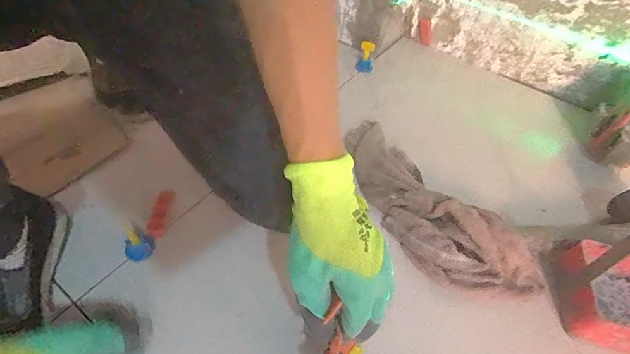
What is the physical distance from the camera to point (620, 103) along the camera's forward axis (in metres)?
0.568

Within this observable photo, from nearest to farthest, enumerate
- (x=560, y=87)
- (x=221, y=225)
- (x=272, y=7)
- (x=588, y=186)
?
(x=272, y=7)
(x=221, y=225)
(x=588, y=186)
(x=560, y=87)

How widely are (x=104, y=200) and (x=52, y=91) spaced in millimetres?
271

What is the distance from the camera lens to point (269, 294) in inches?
16.18

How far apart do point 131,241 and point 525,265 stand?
0.469 meters

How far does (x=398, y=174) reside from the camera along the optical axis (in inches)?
20.12

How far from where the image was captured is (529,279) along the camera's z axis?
0.424 metres

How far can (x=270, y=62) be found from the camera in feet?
0.928

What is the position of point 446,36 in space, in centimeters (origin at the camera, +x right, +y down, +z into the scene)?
(27.8, -29.8, 75.3)

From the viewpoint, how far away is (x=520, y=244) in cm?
43.0

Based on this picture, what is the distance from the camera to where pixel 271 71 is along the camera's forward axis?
11.19 inches

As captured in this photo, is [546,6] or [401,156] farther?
[546,6]

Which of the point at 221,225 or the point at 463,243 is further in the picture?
the point at 221,225

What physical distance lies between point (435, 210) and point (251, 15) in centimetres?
31.9

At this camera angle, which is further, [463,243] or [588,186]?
[588,186]

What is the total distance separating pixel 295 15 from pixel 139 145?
1.169 feet

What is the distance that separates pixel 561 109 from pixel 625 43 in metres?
0.134

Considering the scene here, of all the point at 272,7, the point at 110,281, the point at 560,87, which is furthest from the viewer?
the point at 560,87

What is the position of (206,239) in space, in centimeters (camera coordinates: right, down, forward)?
(-13.8, 8.0, 45.2)

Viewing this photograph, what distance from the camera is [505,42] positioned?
0.690 m

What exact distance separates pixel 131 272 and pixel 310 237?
10.15 inches

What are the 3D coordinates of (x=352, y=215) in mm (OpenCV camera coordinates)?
(31, 32, 294)

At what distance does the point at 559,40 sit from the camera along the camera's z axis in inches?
25.36
